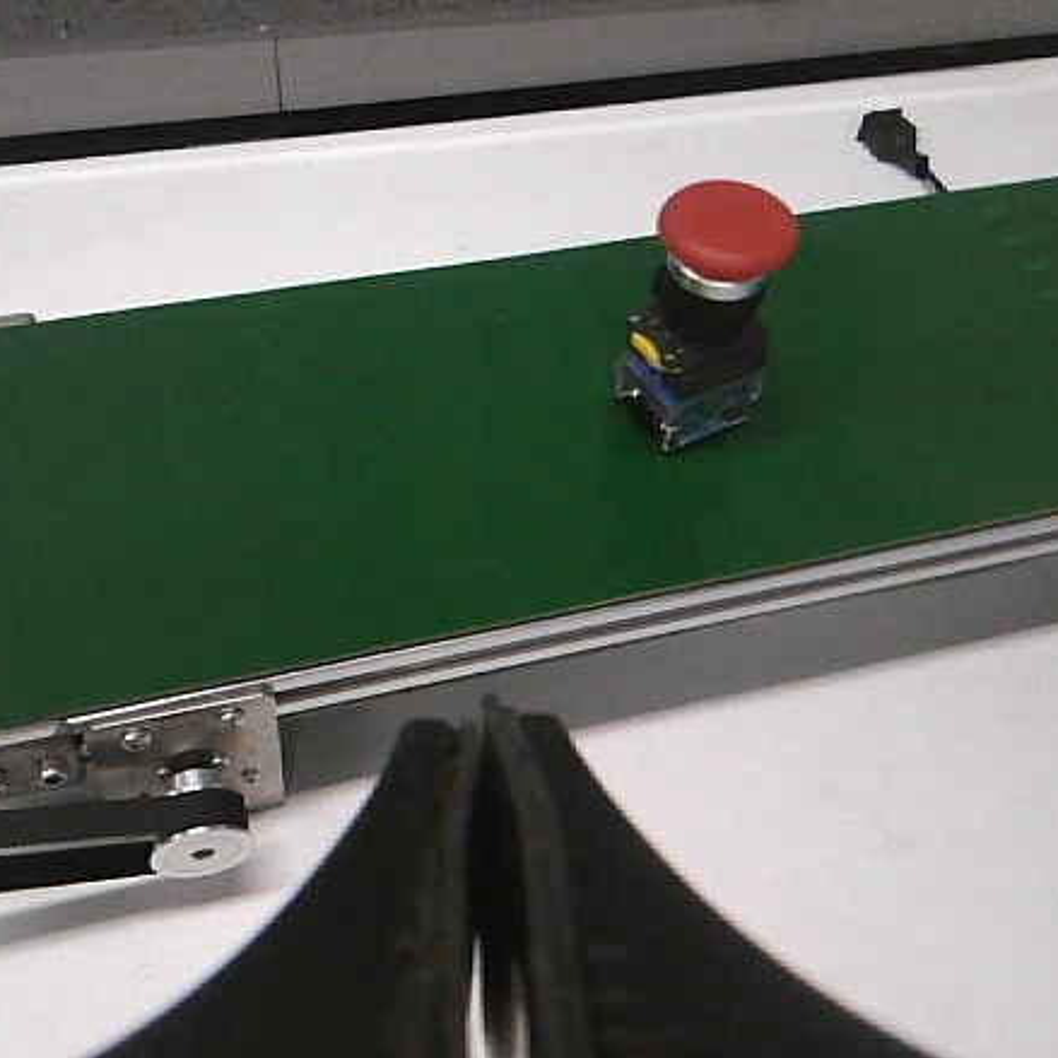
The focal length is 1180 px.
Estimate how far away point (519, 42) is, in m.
0.572
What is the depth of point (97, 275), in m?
0.510
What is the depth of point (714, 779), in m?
0.389
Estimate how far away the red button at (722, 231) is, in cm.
31.0
